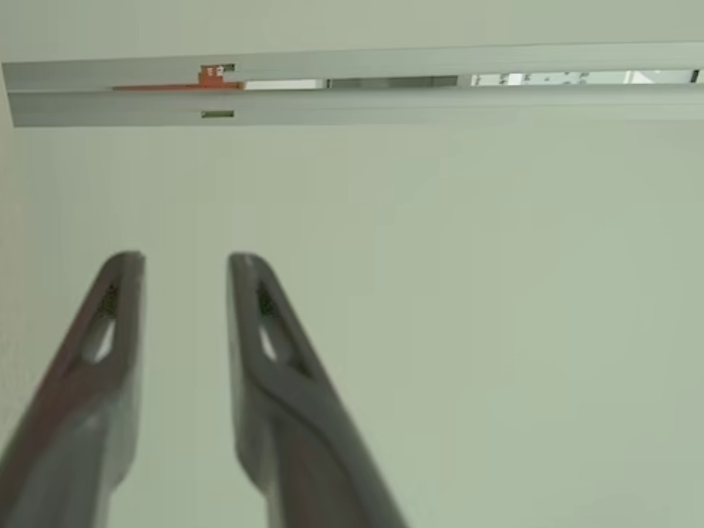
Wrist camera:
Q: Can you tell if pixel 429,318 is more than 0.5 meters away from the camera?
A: Yep
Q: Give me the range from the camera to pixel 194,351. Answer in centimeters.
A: Approximately 89.2 centimeters
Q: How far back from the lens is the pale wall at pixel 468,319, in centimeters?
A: Approximately 92.0 centimeters
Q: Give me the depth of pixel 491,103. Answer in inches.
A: Approximately 30.5 inches
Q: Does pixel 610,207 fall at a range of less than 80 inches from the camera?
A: Yep
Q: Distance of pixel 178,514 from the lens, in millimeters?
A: Approximately 1055 millimeters
